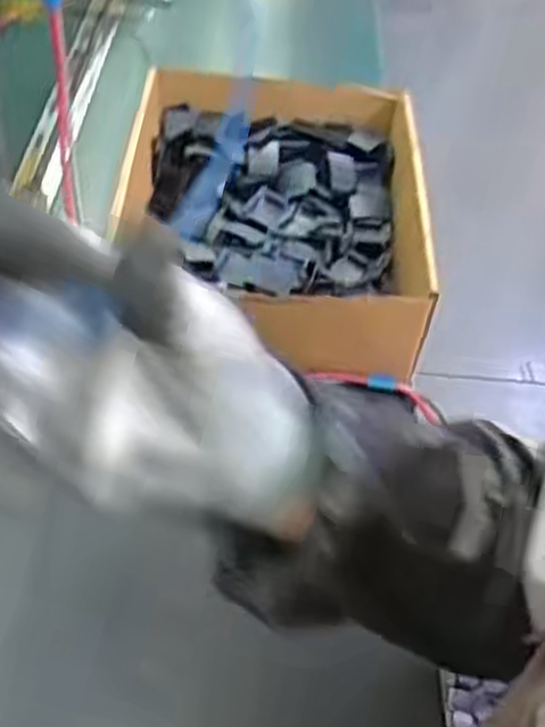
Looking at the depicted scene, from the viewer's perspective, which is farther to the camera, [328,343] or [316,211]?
[316,211]

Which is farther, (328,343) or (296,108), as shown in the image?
(296,108)

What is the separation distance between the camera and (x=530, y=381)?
5.844ft

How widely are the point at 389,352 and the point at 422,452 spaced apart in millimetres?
238

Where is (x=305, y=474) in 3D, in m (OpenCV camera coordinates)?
(0.013, 0.044, 0.342)

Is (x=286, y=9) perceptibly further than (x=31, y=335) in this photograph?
Yes

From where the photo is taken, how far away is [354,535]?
34.4 centimetres

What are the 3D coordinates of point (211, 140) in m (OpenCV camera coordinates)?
(-0.053, -0.187, 0.771)

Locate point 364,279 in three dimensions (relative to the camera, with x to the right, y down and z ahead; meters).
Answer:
(0.069, -0.062, 0.684)

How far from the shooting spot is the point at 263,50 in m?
1.337

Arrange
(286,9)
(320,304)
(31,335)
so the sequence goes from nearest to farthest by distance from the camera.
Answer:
(31,335) → (320,304) → (286,9)

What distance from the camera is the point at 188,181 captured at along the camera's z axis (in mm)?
767

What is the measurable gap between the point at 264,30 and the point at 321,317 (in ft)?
2.695

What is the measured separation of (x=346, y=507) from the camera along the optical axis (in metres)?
0.338

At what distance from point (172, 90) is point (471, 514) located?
55.0 centimetres

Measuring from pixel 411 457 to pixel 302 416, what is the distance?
64 mm

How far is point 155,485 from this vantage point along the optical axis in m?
0.314

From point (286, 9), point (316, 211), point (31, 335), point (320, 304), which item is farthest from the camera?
point (286, 9)

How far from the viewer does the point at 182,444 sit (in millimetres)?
307

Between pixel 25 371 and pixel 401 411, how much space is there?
39.9cm

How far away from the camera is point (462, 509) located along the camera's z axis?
0.377m

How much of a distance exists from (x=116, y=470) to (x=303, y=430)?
0.074 meters

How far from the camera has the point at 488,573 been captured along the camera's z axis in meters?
0.382
